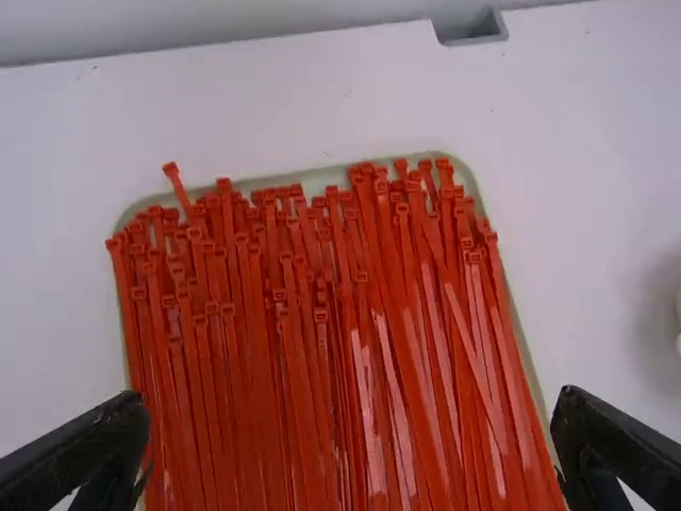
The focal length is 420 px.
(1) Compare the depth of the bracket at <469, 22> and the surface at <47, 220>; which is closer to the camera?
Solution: The surface at <47, 220> is nearer the lens.
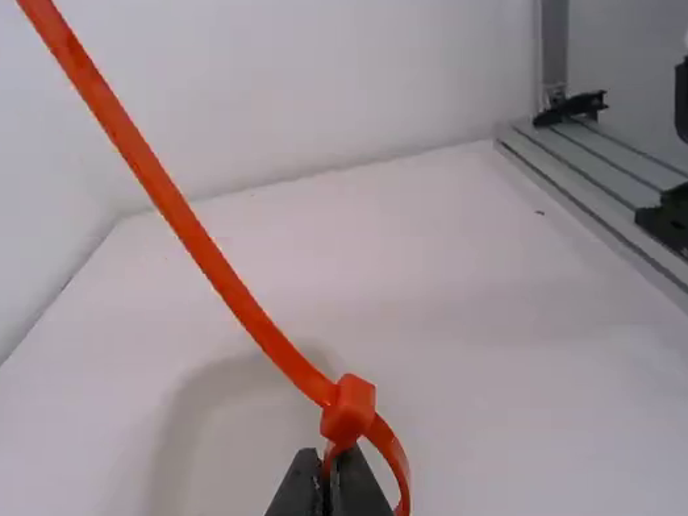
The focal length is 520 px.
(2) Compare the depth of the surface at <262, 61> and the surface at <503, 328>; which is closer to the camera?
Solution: The surface at <503, 328> is nearer the lens.
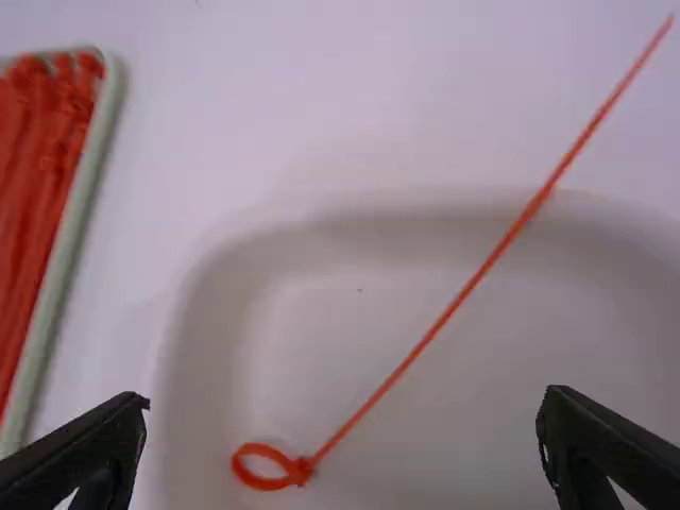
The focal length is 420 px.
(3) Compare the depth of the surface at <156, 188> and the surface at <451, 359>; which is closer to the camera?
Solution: The surface at <451, 359> is nearer the lens.
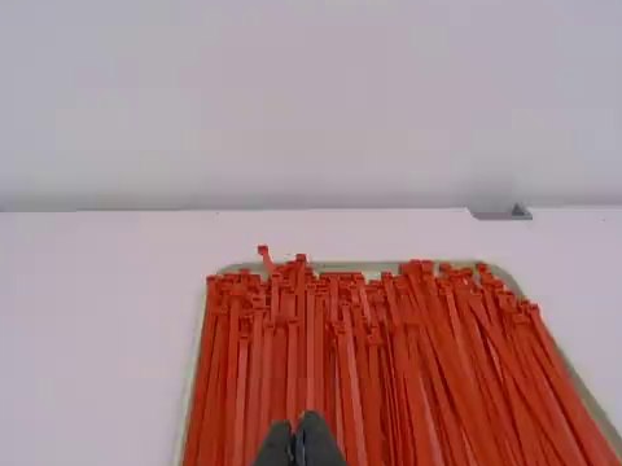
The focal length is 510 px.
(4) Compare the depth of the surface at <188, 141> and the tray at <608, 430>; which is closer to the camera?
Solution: The tray at <608, 430> is nearer the lens.
